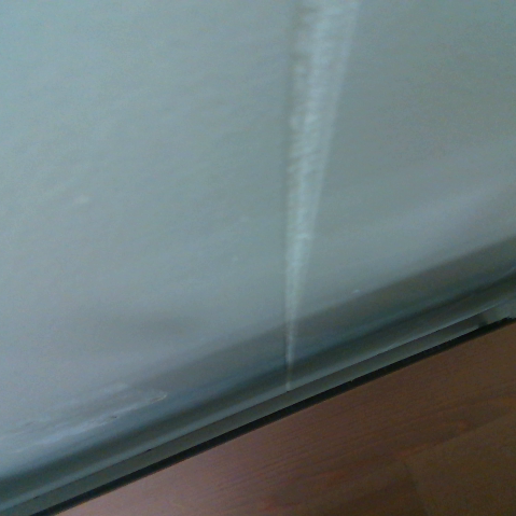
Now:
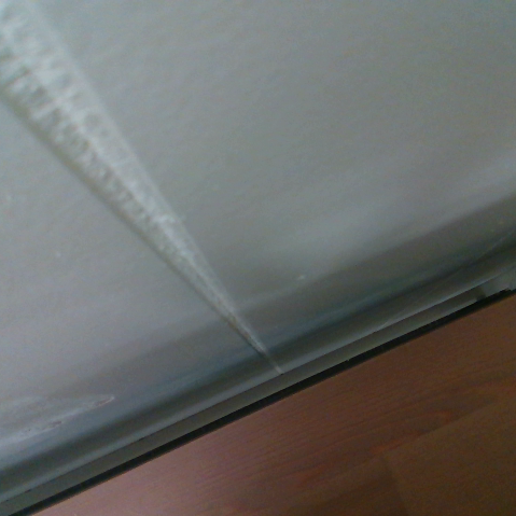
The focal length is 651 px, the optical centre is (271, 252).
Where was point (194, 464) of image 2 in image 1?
[232, 462]
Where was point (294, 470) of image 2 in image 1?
[323, 470]
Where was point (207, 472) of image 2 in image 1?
[244, 469]
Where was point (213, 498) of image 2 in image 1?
[249, 493]
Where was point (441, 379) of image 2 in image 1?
[459, 392]
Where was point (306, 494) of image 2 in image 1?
[334, 493]
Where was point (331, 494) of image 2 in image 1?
[356, 494]
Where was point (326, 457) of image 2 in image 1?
[353, 459]
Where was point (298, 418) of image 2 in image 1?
[328, 423]
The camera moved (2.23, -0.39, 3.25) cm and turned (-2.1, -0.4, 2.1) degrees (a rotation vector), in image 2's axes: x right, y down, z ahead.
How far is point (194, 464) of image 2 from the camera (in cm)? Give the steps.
In image 1: (232, 462)
Lens distortion: small
With the camera's turn undone = (232, 462) rotated by (2.1, 0.4, -2.1) degrees = (244, 437)
Parallax in x = 244 − 194 = 50 px
Pixels from centre = 244 − 271 = -27 px
Depth = (focal length × move right − pixels from centre × move ahead) / parallax = (651 × 2.23 − (-27) × 3.25) / 50 = (1451.73 − (-87.75)) / 50 = 1539.48 / 50 = 30.8 cm
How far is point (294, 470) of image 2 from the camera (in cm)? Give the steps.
In image 1: (323, 470)
Lens distortion: small
With the camera's turn undone = (323, 470) rotated by (2.1, 0.4, -2.1) degrees = (334, 442)
Parallax in x = 334 − 294 = 40 px
Pixels from centre = 334 − 271 = 63 px
Depth = (focal length × move right − pixels from centre × move ahead) / parallax = (651 × 2.23 − 63 × 3.25) / 40 = (1451.73 − 204.75) / 40 = 1246.98 / 40 = 31.2 cm
